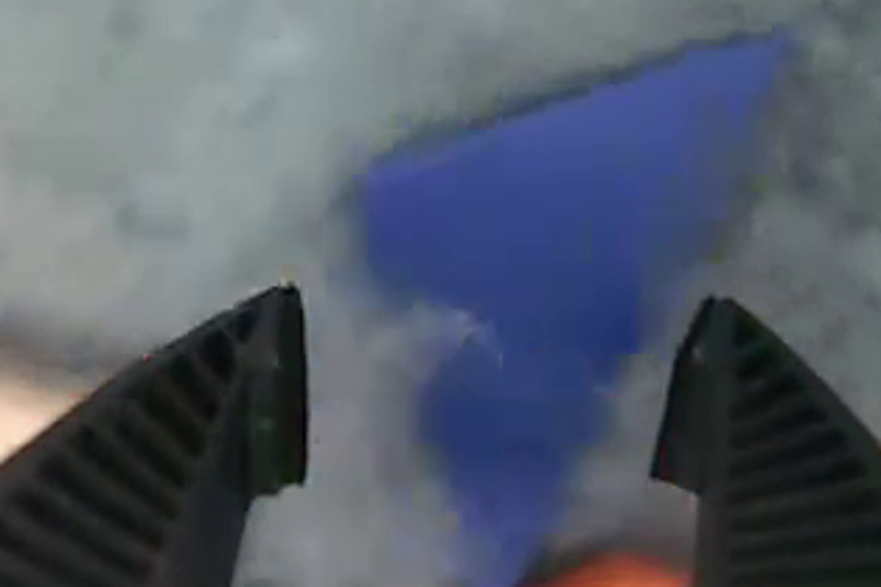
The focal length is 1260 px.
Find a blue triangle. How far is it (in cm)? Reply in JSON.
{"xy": [579, 198], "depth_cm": 13.0}
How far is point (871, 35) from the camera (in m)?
0.140
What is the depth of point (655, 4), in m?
0.140
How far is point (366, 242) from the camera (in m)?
0.133
